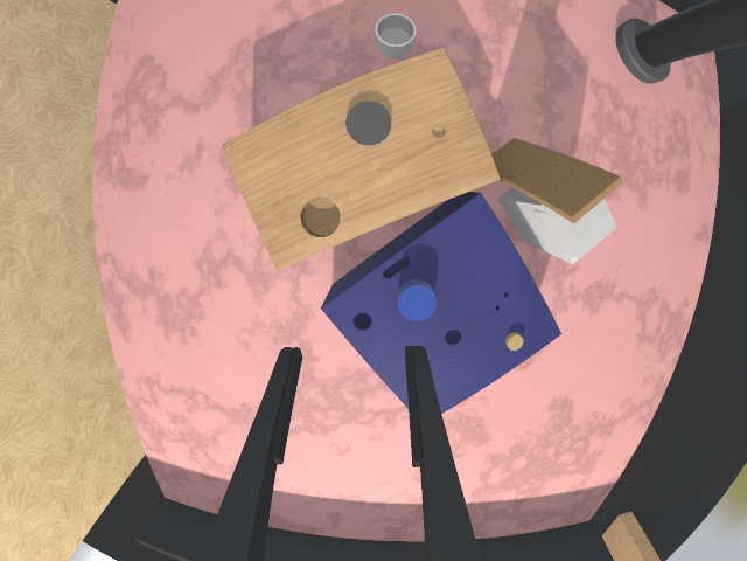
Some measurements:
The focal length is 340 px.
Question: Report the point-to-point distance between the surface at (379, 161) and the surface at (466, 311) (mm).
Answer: 150 mm

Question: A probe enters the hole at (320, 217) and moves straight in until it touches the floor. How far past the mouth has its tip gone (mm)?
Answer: 14 mm

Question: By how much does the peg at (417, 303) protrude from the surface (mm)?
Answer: 19 mm

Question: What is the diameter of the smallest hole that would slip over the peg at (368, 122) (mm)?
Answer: 36 mm

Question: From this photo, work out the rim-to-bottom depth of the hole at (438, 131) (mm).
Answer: 3 mm

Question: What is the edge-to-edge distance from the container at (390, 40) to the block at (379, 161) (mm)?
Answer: 29 mm

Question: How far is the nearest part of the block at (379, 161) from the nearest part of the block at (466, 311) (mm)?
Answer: 4 mm

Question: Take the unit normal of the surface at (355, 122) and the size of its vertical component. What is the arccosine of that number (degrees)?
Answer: 0 degrees

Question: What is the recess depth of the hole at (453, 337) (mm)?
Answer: 8 mm

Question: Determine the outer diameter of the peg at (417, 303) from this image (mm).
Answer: 32 mm

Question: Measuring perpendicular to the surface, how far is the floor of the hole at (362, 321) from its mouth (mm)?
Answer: 24 mm

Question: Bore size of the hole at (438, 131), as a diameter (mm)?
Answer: 11 mm

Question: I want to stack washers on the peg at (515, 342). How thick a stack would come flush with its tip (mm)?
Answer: 6 mm

